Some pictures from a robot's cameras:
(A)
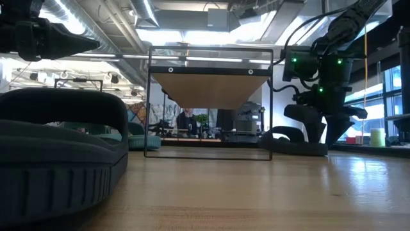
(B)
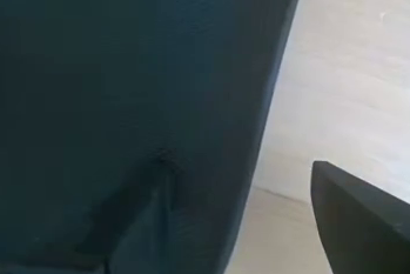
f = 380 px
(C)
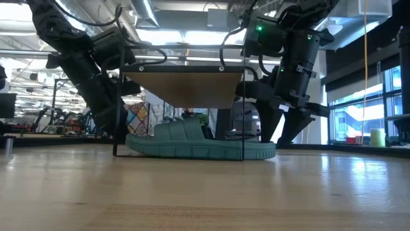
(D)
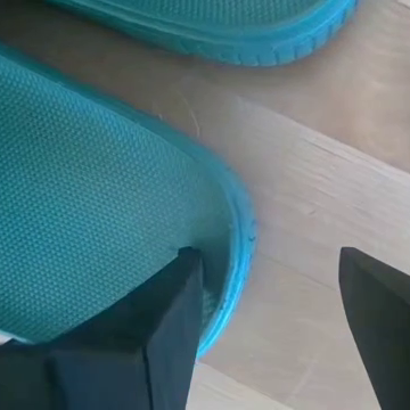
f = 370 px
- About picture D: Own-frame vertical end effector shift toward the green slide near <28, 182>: up
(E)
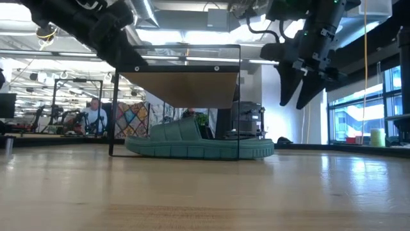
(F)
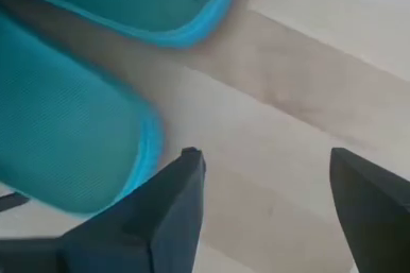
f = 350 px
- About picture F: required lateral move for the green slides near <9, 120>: left
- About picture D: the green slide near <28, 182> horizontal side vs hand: left
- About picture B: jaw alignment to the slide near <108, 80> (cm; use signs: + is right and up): [-4.2, 2.5]
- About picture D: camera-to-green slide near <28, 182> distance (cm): 12.7
